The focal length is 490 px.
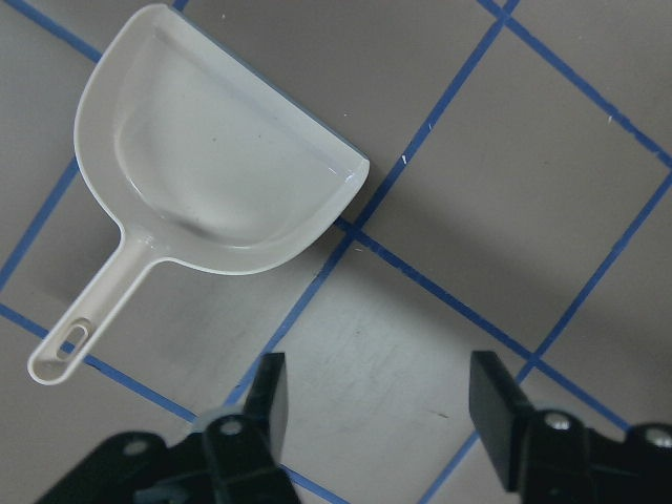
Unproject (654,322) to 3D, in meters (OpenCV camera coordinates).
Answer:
(0.326, 0.075, 0.514)

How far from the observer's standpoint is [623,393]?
1.720ft

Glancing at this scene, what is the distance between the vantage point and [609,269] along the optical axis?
0.50 metres

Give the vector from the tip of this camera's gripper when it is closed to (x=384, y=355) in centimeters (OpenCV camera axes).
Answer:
(2.8, 6.4, 32.6)

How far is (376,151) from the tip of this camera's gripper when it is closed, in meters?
0.32

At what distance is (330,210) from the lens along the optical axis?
0.45 meters

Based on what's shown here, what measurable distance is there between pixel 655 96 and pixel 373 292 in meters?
0.33

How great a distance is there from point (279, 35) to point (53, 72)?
0.19 metres

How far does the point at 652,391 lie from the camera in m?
0.53

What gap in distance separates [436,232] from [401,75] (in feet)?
0.49

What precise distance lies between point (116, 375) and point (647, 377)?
0.54 m

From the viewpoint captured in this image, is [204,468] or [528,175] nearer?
[204,468]

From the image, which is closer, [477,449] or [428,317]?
[428,317]

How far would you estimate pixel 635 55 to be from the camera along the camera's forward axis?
46.4cm

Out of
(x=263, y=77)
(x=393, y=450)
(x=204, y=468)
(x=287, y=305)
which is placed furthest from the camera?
(x=393, y=450)

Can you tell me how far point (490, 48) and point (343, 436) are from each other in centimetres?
39.8

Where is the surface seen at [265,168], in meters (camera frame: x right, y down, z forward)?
(-0.071, -0.074, 0.439)

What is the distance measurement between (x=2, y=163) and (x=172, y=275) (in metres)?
0.17

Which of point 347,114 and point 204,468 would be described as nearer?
point 204,468

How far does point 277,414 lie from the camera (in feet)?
0.42

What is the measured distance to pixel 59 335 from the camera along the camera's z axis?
375mm

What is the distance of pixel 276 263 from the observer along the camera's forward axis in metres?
0.42

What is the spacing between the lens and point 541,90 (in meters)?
0.46

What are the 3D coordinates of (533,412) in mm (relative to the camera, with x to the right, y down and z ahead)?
(43, 36, 111)

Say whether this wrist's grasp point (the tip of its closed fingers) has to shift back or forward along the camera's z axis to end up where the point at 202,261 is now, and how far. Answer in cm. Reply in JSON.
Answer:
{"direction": "forward", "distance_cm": 24.6}

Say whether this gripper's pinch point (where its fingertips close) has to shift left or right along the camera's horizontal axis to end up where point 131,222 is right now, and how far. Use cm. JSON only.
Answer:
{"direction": "left", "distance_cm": 17.8}

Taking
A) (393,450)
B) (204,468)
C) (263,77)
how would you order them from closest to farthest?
(204,468), (263,77), (393,450)
